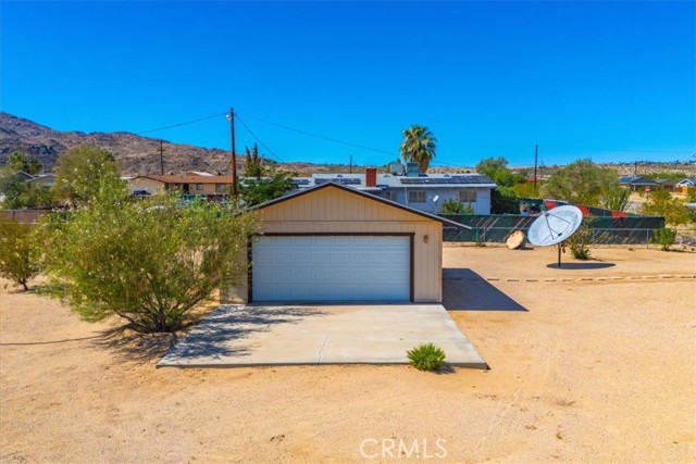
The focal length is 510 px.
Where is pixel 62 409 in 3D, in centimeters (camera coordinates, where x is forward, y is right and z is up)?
(800, -449, -279)

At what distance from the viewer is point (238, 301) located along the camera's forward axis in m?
15.2

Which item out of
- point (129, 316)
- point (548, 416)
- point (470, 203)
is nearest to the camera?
point (548, 416)

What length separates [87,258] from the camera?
1019cm

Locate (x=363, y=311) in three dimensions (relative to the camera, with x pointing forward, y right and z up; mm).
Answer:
(14094, 437, -2198)

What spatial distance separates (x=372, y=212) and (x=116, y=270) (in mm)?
7269

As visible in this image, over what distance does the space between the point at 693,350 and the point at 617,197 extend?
2852 cm

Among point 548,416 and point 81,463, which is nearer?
point 81,463

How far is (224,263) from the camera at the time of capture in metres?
12.4

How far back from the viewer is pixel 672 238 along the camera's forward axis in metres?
27.0

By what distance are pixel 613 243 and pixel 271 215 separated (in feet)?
72.4

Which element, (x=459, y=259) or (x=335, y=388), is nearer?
(x=335, y=388)

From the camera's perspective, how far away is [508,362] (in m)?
10.1

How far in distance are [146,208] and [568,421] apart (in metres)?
9.50

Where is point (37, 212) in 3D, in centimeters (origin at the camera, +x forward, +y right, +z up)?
(3741, -2281, 144)

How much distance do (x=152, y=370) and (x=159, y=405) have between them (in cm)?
186

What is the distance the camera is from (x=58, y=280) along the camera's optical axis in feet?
35.4

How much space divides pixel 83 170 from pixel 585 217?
47523 millimetres

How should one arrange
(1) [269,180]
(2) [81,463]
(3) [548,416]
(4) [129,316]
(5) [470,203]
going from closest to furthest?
(2) [81,463]
(3) [548,416]
(4) [129,316]
(1) [269,180]
(5) [470,203]

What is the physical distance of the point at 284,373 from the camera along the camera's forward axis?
9.35m

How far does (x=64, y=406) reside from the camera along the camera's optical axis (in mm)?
8086

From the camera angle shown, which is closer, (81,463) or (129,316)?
(81,463)

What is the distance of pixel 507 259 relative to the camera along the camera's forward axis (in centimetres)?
2491
